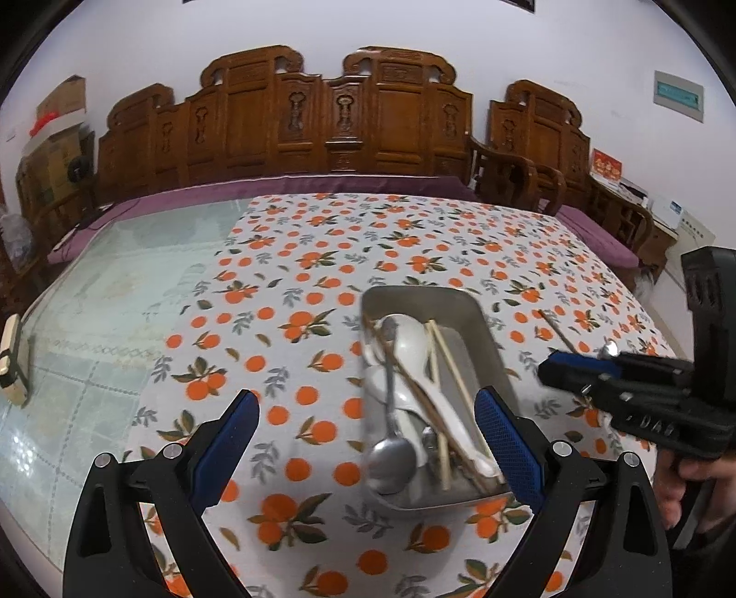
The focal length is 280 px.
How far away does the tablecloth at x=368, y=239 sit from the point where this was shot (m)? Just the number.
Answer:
0.468
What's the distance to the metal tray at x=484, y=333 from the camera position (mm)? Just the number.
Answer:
259
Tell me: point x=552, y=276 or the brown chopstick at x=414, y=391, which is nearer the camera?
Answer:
brown chopstick at x=414, y=391
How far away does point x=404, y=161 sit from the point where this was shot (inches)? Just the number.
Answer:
45.2
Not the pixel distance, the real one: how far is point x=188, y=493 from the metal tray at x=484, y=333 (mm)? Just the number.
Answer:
264
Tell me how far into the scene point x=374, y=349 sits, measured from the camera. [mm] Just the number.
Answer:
275
